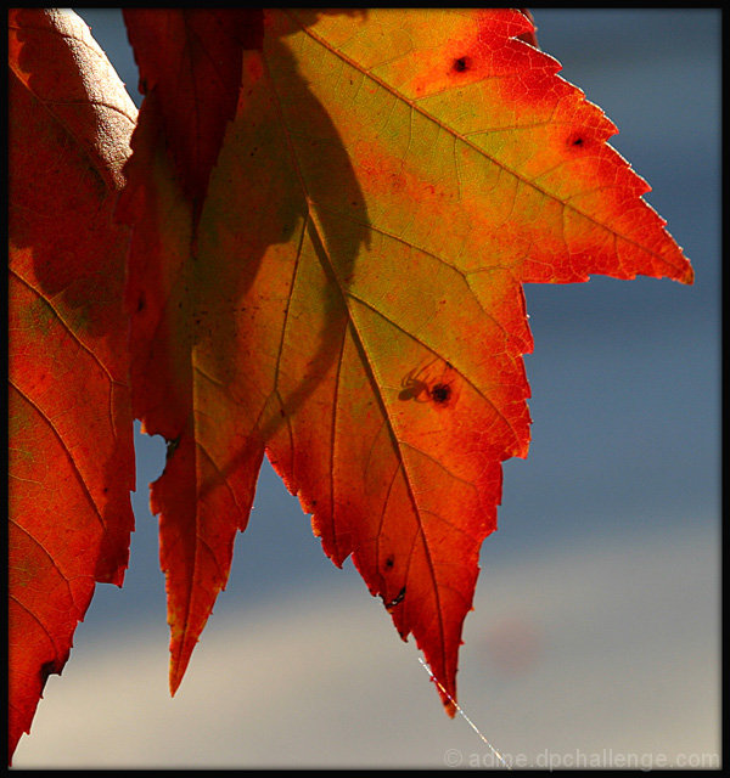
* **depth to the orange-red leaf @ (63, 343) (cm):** 11.7
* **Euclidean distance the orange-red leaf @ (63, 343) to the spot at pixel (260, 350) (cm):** 2.0
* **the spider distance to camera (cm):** 11.8
